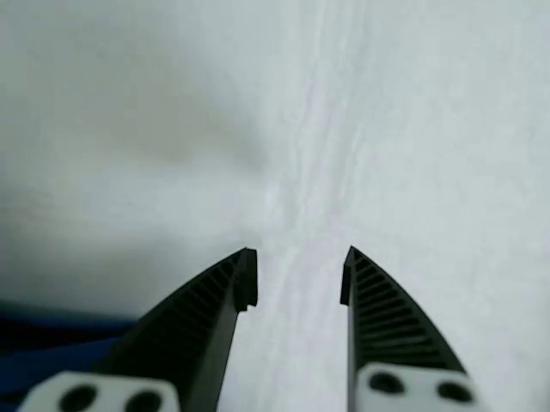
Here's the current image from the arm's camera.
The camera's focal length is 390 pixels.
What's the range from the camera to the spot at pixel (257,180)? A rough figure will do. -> 16 centimetres.
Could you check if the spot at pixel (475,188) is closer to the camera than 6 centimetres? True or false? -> False.
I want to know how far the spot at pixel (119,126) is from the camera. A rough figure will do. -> 15 centimetres.
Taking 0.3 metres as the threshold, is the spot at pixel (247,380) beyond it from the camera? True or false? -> False.
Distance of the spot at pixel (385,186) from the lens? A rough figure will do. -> 16 centimetres.
